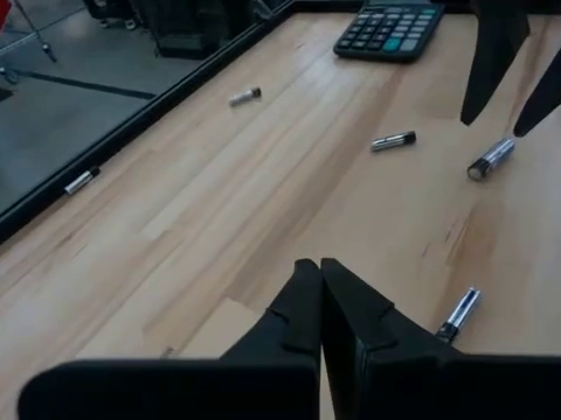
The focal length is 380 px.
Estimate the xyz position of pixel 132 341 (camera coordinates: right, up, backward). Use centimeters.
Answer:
(-10.6, -9.4, -26.8)

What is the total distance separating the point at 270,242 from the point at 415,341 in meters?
0.250

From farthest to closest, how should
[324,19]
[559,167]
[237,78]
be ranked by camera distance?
[324,19] → [237,78] → [559,167]

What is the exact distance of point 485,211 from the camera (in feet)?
0.955

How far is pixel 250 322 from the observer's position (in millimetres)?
261

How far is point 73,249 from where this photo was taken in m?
0.349

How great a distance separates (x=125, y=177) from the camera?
0.415 m

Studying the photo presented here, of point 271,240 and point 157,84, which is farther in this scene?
point 157,84

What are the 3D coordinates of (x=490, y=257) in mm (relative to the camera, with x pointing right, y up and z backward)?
(146, -33, -263)

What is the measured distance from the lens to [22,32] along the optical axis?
355.6cm

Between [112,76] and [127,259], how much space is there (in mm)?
3001

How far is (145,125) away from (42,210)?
159mm

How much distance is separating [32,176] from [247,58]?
2.038m

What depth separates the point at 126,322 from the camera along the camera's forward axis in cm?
27.9

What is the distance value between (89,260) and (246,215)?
0.477ft

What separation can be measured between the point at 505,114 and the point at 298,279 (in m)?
0.367

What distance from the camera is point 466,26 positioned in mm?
514

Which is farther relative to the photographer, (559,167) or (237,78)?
(237,78)

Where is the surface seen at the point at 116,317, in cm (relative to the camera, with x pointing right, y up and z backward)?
(-12.5, -8.2, -28.5)

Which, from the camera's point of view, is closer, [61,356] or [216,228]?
[61,356]

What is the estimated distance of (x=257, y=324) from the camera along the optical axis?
0.225ft

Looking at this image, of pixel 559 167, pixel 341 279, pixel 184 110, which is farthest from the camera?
pixel 184 110

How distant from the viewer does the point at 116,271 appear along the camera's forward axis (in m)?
0.319
